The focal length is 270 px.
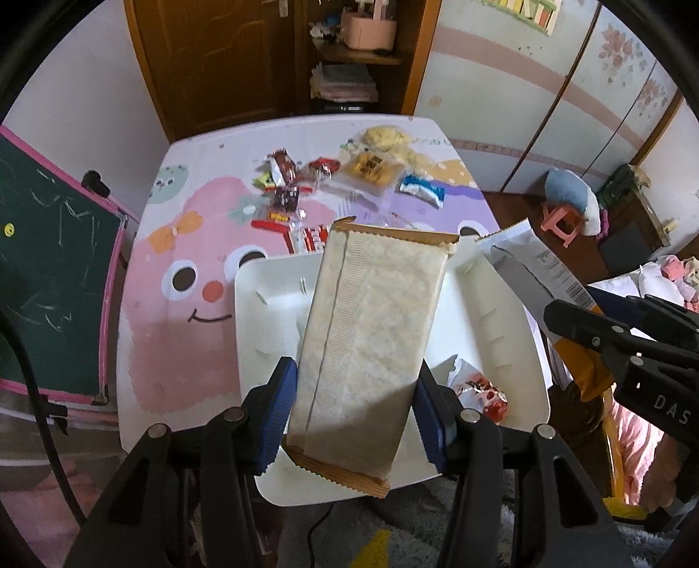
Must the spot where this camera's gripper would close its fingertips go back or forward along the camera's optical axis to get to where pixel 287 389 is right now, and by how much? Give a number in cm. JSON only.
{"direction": "back", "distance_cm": 2.9}

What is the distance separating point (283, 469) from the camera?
249 mm

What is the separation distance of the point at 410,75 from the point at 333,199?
705 millimetres

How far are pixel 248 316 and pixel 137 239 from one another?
31.2 centimetres

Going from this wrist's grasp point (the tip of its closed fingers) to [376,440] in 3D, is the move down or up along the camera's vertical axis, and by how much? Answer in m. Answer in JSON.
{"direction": "down", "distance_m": 0.028}

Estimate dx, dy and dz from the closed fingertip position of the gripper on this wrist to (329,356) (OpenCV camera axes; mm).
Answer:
(-8, -9, -19)

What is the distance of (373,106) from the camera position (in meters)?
1.016

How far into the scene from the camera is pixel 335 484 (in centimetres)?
21.7

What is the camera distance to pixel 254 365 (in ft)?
0.860

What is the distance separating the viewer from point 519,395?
26.7cm

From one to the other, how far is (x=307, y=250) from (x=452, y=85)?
3.109 feet

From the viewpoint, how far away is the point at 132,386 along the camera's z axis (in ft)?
0.911

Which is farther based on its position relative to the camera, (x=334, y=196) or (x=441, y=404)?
(x=334, y=196)

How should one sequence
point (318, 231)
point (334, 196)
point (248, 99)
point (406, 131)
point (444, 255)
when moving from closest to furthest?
point (444, 255), point (318, 231), point (334, 196), point (406, 131), point (248, 99)

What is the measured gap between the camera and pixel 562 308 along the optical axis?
0.360ft

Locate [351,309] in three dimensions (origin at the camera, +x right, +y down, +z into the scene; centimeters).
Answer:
(0.1, 0.5, 11.0)

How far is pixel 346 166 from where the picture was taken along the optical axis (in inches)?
15.54

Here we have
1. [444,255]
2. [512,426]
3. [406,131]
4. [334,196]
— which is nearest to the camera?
[444,255]

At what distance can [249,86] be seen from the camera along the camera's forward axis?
3.553 ft

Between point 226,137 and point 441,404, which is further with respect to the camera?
point 226,137

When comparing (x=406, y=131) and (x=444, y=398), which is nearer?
(x=444, y=398)

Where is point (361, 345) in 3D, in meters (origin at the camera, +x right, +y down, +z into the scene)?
(0.006, 0.020, 0.108)

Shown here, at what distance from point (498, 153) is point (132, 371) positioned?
159.5 centimetres

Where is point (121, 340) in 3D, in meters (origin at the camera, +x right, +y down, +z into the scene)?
(-0.348, 0.068, 0.300)

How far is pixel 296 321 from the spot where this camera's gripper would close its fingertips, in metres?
0.210

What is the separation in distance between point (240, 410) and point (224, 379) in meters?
0.261

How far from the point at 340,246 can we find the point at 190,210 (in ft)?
1.346
